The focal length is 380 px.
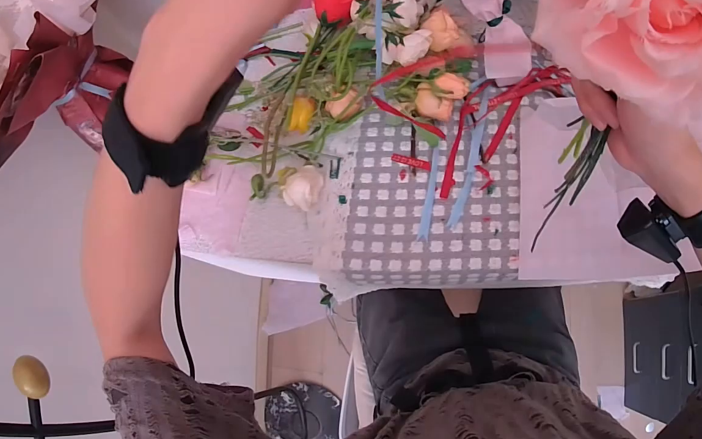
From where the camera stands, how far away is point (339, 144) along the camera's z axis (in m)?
0.451

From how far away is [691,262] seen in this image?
0.229 m

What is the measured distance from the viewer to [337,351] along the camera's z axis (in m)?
1.250

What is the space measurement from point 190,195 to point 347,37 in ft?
0.949

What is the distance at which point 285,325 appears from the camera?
1.279 meters

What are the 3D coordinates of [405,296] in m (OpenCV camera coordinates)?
(0.095, 0.139, 0.664)

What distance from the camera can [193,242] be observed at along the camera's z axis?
46.6 cm

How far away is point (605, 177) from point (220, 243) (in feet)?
1.526

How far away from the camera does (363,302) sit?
71.8 centimetres

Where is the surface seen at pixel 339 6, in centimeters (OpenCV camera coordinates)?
(-2.0, -26.7, 42.1)

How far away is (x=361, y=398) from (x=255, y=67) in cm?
62.0

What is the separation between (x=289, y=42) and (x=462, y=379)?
0.553 meters

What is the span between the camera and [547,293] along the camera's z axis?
2.079ft

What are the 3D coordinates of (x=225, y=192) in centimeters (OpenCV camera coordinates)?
(-16.3, -3.1, 46.9)

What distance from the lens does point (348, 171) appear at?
1.443 ft

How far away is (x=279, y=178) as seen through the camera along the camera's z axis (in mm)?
424
